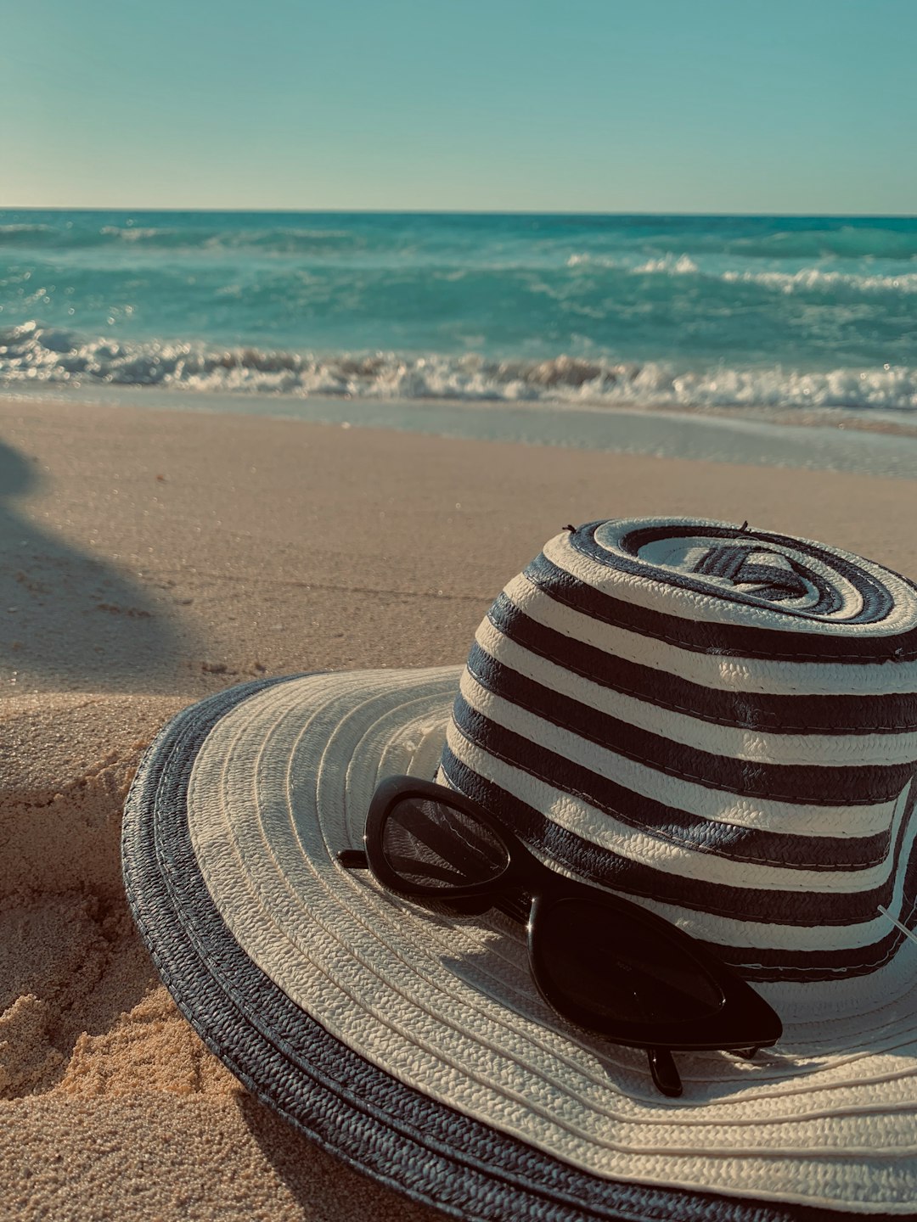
How far away from the viewer does the black sunglasses near (x=565, y=930) sit? Answer: About 40.7 cm
the depth at the sunglass lens near (x=621, y=966)? Answer: About 40.1 cm
What is the true 3D distance from the sunglass lens near (x=621, y=966) to the black sunglasses near (x=565, y=930)? Answer: About 1.9 cm
Estimate the distance from the camera to point (x=667, y=625). Answer: About 41.3 cm
